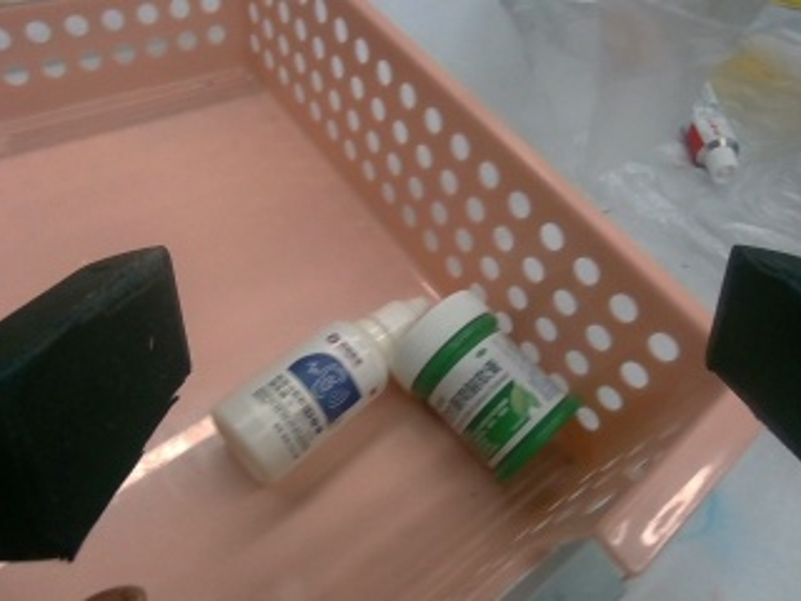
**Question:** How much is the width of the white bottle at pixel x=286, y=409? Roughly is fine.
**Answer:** 3 cm

